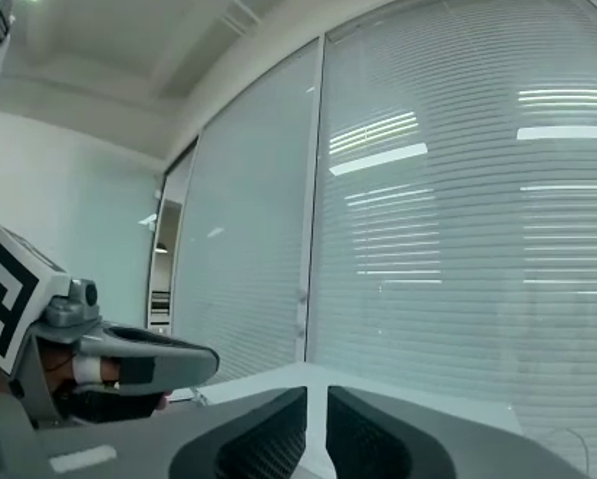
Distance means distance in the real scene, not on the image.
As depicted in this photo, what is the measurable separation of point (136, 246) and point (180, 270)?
4.560 feet

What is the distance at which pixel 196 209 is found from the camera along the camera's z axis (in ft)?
5.249

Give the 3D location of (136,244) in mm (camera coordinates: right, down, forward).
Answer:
(-2019, -9, 2480)

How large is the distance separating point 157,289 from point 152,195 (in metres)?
1.214

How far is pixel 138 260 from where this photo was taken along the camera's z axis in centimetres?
245.9

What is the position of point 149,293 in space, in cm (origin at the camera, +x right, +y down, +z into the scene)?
(-185.0, 59.6, 241.5)

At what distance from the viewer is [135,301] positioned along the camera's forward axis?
7.675ft

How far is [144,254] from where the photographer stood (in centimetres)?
251.8

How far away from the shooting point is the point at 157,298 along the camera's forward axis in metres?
2.467

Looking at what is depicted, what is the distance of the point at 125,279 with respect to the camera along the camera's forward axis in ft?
7.580

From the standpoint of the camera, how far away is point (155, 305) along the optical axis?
2.450 m

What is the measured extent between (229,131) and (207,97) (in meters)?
1.086

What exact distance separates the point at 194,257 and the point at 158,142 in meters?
2.441

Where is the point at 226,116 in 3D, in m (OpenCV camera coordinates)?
(-0.563, -0.964, 1.645)

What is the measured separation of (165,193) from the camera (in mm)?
2719

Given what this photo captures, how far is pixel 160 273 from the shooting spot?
252.6 centimetres
